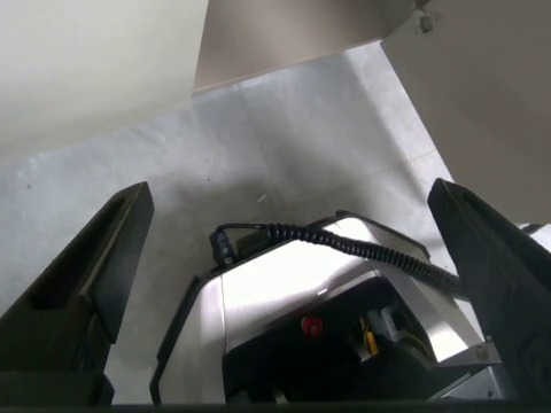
the spot at (393, 320) camera distance ... 0.559 m
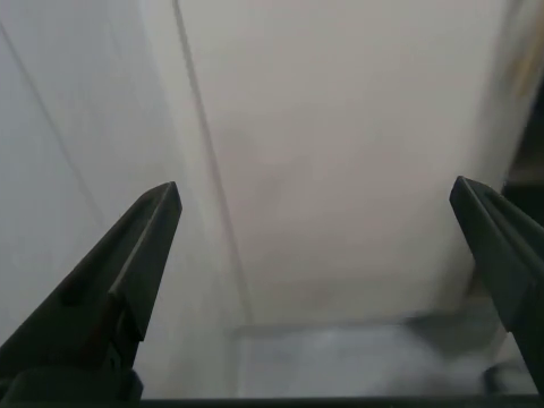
the spot at (206, 186) camera distance ... 0.497 m
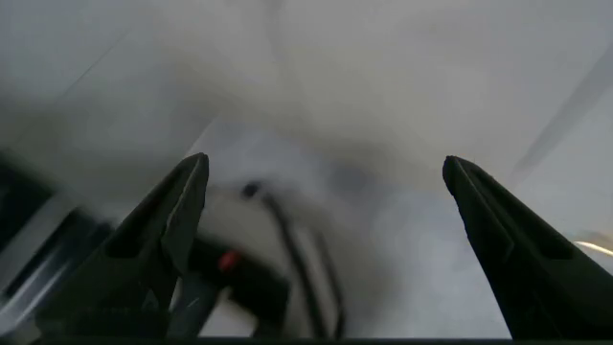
the spot at (501, 48) camera distance ... 0.311 m
